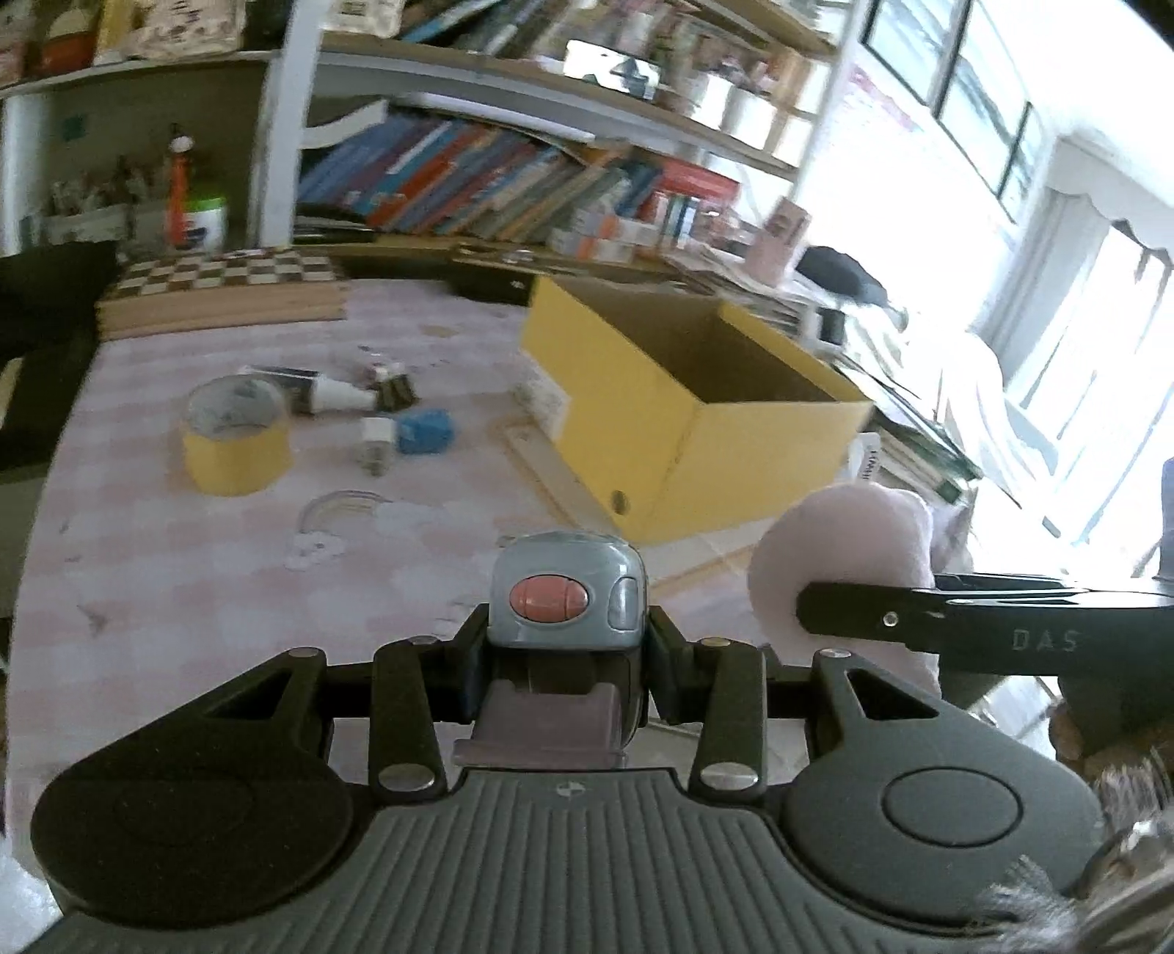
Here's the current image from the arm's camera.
### If you ran a tape measure from the lens to each object, which of the yellow tape roll or the grey-blue toy car would give the smaller reading? Format: JSON
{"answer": "the grey-blue toy car"}

### To set a block down between the grey-blue toy car and the white plug in the image, which side of the grey-blue toy car should it go on, right or left? Format: JSON
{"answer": "left"}

### Pulling a string tight with the white plug as the anchor and the grey-blue toy car as the far end, which way does it stretch in the image, right or left? Format: JSON
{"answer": "right"}

### If a grasp were aimed at the exact centre of this view, on which side of the gripper would the yellow tape roll be, left or right? Format: JSON
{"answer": "left"}

